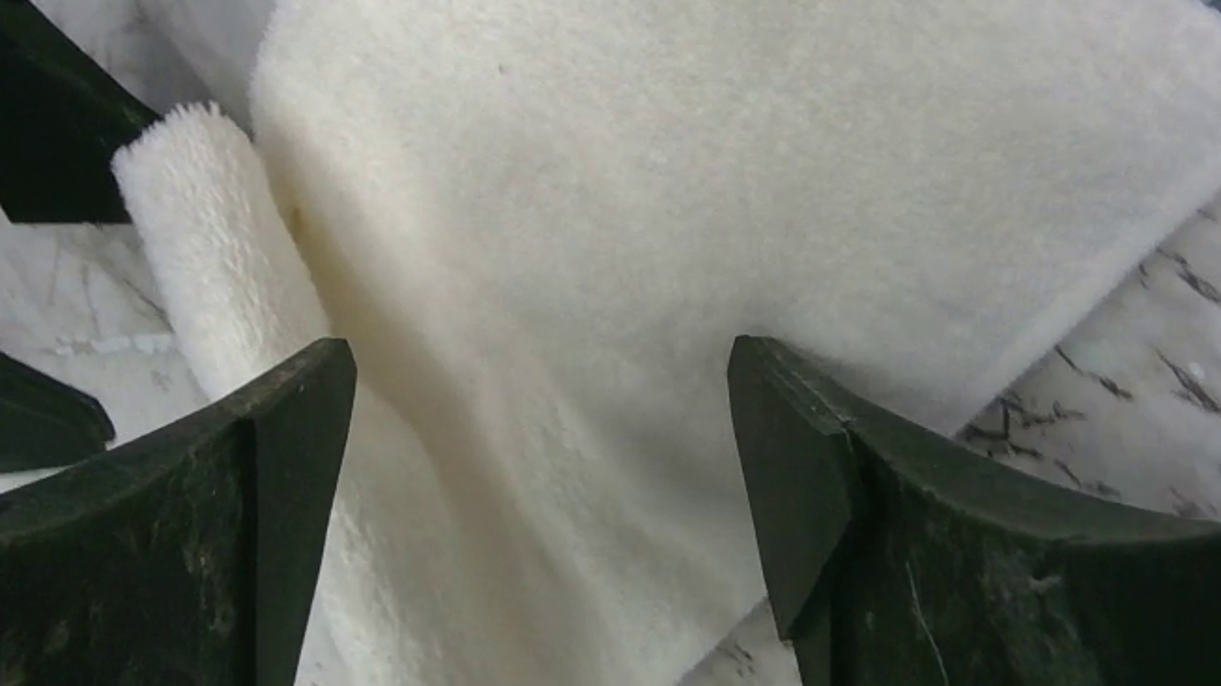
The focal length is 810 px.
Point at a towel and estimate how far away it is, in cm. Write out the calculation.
Pixel: (803, 71)
Opposite edges: (146, 248), (1150, 248)
Apparent size = 1150 - 146 = 1004 px
Real size ≈ 18.1 cm
Distance from the camera = focal length * real size / apparent size = 810 * 18.1 / 1004 = 14.6 cm
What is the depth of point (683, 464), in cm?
16.1
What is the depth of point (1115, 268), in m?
0.123
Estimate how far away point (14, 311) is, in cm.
31.5
